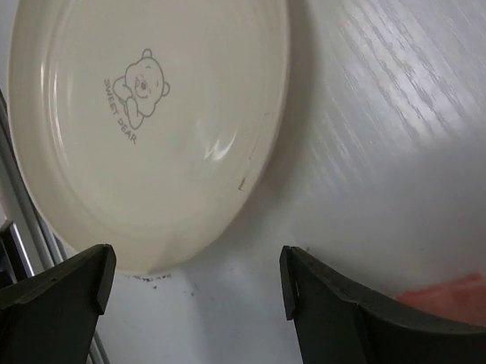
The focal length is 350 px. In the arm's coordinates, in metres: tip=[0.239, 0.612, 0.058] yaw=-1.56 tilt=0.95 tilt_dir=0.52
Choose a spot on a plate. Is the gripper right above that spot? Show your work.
Plate: at (147, 102)
Going straight down, the gripper lands at: (234, 242)
Offset right in the picture ~ -0.054 m
Offset up in the picture ~ 0.075 m
Picture right, in the arm's axes = (cos(yaw), sin(yaw)) = (cos(-1.56), sin(-1.56)) = (0.011, -1.000)
Picture up, in the arm's axes = (-sin(yaw), cos(yaw)) = (1.000, 0.011)
Move = offset right * picture right + offset up * picture up = -0.054 * (0.011, -1.000) + 0.075 * (1.000, 0.011) = (0.074, 0.055) m
New position = tip + move = (0.239, 0.612) + (0.074, 0.055) = (0.313, 0.667) m
Distance to move = sqrt(0.074**2 + 0.055**2) = 0.092 m
Lined up (within 0.02 m)? 0.092 >= 0.02, so no
